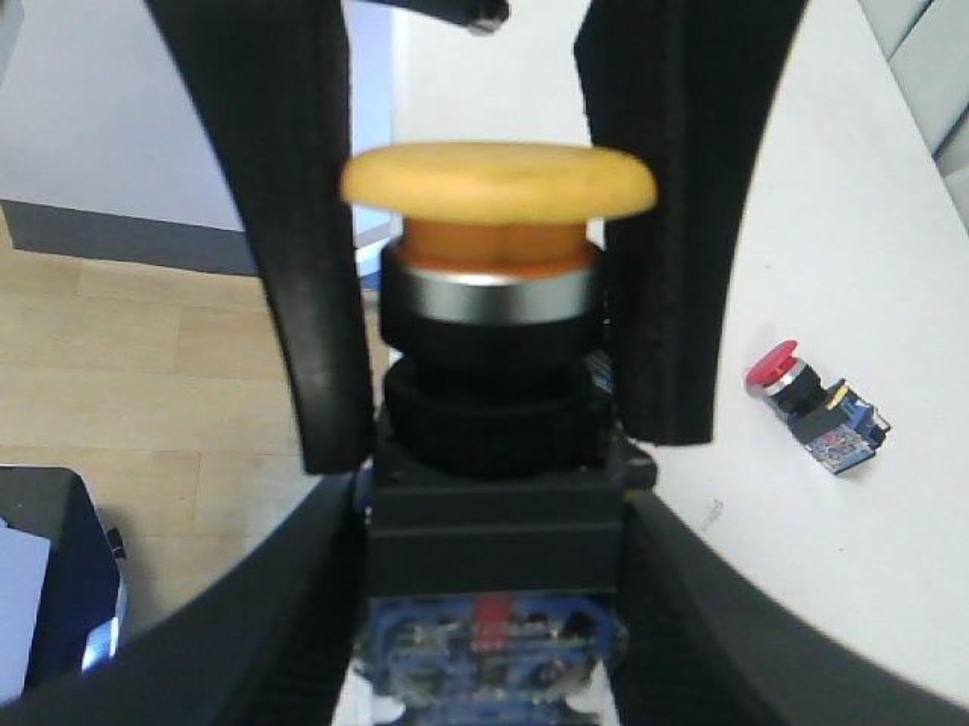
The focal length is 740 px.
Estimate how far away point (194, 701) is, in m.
0.058
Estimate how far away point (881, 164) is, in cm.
60.6
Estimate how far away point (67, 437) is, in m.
1.092
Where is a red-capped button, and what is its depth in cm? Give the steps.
Pixel: (778, 362)
Opposite edges: (754, 385), (797, 342)
Size in the image = sqrt((797 - 754)^2 + (385 - 342)^2) = 61 px
Real size ≈ 3.5 cm
Distance from the camera = focal length * real size / size in the image = 740 * 3.5 / 61 = 42.5 cm
